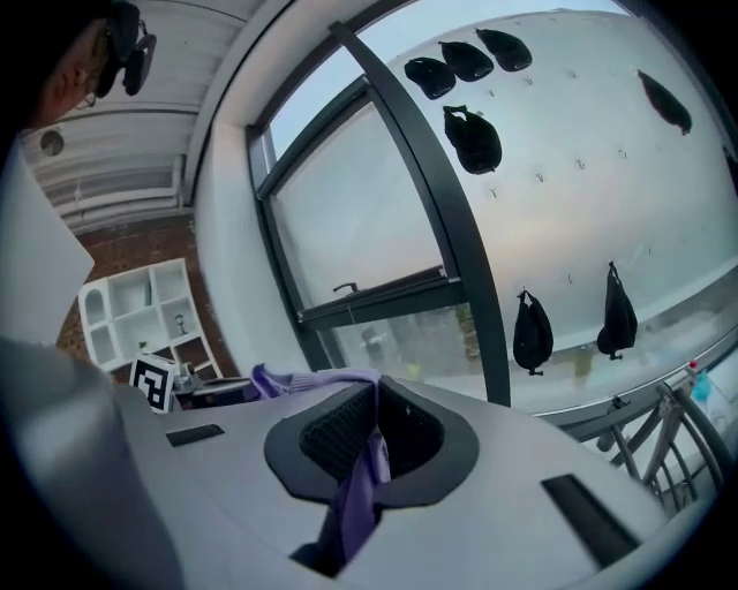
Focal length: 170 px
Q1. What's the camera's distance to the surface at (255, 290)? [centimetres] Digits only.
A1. 82

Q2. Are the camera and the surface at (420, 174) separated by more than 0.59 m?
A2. Nope.

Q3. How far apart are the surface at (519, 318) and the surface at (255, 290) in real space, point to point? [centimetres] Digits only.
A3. 114

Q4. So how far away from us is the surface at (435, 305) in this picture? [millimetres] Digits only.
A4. 524

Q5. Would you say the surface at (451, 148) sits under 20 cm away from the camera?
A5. Nope.

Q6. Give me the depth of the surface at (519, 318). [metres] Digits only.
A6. 0.43

